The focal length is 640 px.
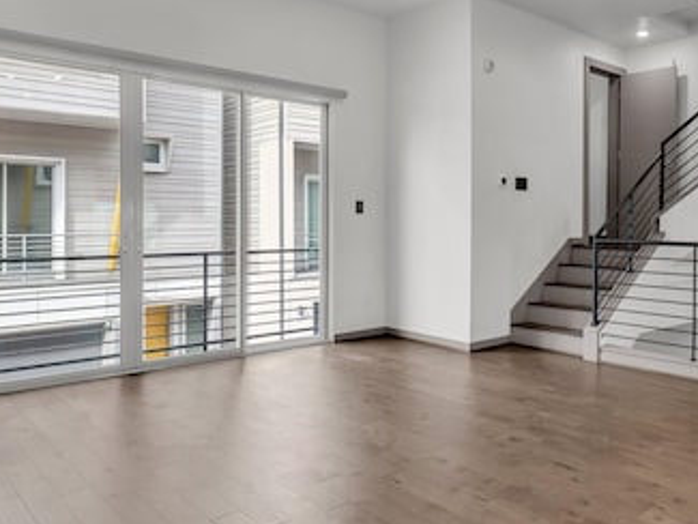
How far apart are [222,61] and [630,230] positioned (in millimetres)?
4698

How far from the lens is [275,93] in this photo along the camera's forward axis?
594 cm

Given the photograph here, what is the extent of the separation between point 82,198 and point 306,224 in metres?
1.90

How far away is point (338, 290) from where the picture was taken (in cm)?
638

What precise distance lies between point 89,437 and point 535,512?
101 inches

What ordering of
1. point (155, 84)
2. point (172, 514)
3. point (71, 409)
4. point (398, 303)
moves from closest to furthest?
point (172, 514) < point (71, 409) < point (155, 84) < point (398, 303)

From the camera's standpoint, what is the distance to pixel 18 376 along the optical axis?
5098 millimetres

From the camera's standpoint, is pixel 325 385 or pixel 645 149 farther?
pixel 645 149

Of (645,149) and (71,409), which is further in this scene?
(645,149)

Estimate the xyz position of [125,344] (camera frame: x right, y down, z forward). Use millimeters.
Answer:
(-1677, 621, 5432)

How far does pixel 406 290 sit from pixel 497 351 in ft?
3.71

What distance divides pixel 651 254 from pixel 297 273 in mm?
3464

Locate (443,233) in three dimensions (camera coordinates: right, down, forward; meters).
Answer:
(0.92, -0.28, 5.97)

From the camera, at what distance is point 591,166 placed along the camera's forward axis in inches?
282

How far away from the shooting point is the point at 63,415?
175 inches

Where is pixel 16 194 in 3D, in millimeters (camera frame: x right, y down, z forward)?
(-2293, -504, 4993)

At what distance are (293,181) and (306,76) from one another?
39.0 inches

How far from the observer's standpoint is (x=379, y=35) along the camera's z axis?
6459 millimetres

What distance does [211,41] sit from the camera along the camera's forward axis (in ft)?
18.0

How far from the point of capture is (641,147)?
693cm

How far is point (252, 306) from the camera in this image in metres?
6.02

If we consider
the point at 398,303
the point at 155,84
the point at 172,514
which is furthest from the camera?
the point at 398,303

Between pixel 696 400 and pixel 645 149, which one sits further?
pixel 645 149
